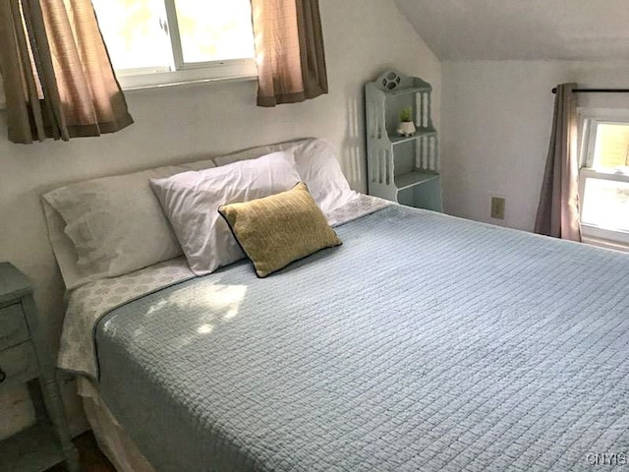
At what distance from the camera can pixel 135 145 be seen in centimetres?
206

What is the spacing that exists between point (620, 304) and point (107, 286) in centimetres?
162

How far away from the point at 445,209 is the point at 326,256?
1714 mm

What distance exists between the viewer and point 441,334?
1409mm

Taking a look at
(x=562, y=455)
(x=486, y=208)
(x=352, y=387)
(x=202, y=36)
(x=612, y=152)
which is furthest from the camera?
(x=486, y=208)

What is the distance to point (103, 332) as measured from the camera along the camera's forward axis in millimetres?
1591

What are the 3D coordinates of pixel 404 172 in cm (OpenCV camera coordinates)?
(55, -39, 319)

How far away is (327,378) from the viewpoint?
126cm

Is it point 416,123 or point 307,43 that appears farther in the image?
point 416,123

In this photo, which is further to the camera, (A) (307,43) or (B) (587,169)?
(B) (587,169)

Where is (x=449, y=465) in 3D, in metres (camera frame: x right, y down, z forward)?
(0.25, 0.43, 0.98)

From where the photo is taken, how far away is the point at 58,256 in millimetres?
1900

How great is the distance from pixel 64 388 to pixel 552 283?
183 centimetres

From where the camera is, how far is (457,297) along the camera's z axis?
1.61 meters

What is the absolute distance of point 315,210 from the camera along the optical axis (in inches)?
80.5

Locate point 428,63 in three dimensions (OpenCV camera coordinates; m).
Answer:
(0.69, -1.04, 3.14)

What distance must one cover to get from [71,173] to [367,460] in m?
1.51

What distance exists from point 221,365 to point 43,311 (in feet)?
3.22

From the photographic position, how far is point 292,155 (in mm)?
2352

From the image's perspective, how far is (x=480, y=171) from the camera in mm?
3201

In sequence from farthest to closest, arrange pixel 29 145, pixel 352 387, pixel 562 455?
pixel 29 145, pixel 352 387, pixel 562 455

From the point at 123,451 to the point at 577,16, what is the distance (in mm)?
2566

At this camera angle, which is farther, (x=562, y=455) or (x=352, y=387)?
(x=352, y=387)
